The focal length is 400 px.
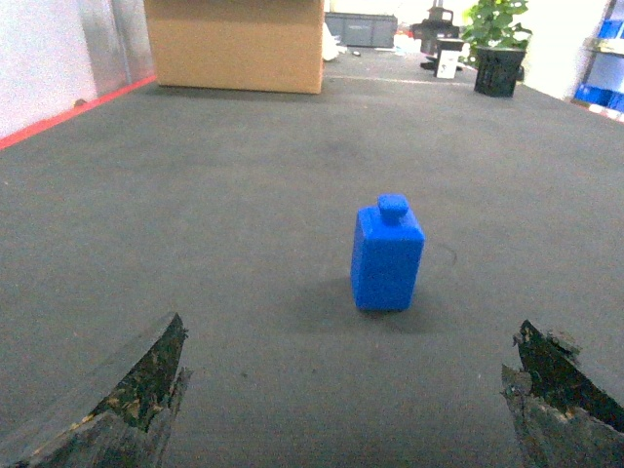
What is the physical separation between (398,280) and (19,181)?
50.9 centimetres

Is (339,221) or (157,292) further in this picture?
(339,221)

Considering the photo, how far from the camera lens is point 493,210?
0.499 metres

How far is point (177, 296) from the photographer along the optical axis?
0.329 m

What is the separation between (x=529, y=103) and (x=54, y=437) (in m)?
1.373

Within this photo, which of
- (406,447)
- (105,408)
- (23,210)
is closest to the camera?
(105,408)

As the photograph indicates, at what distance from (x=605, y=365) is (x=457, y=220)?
22.4cm

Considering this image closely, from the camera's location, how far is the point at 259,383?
0.859 ft

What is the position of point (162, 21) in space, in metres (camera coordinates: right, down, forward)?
(-0.408, -0.574, 1.007)

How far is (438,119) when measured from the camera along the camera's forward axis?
93.4 centimetres

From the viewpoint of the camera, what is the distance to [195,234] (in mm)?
414

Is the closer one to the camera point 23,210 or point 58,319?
point 58,319

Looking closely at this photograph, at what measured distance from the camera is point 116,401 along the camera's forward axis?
0.233 ft

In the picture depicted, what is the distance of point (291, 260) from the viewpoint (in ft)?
1.244

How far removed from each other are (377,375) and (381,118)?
744 mm

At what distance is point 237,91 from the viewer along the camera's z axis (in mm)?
1097

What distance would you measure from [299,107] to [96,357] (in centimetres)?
80.9

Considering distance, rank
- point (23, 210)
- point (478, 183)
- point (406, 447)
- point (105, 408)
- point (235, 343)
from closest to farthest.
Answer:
point (105, 408)
point (406, 447)
point (235, 343)
point (23, 210)
point (478, 183)

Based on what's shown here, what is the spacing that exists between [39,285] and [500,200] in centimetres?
52.8

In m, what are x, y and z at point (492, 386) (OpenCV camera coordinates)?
(0.117, 0.097, 0.268)

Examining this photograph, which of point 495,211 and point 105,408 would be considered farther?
point 495,211

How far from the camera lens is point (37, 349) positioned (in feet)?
0.903

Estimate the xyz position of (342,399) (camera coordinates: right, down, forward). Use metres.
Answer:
(0.014, 0.101, 0.256)
